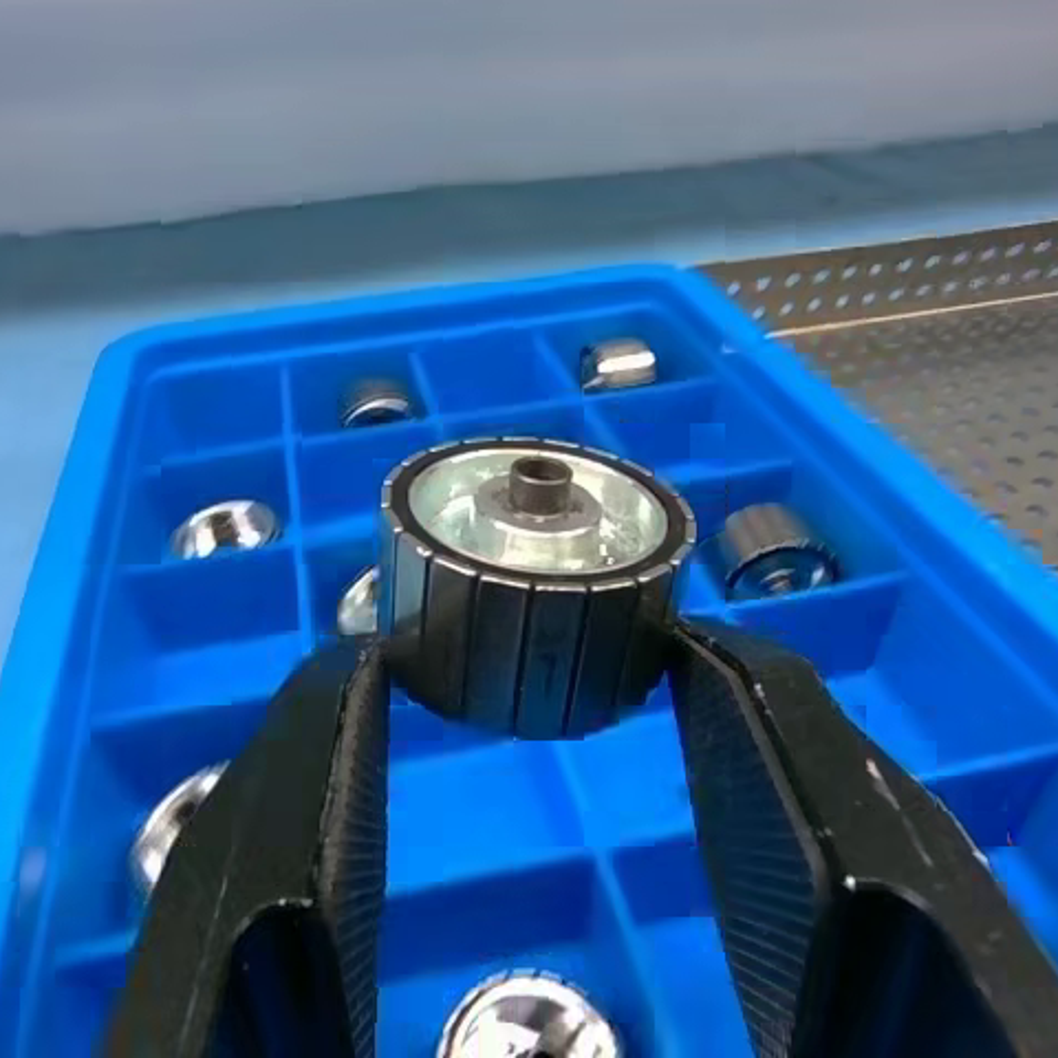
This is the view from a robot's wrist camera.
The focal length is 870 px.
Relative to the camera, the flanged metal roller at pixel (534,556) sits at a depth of 4 inches.
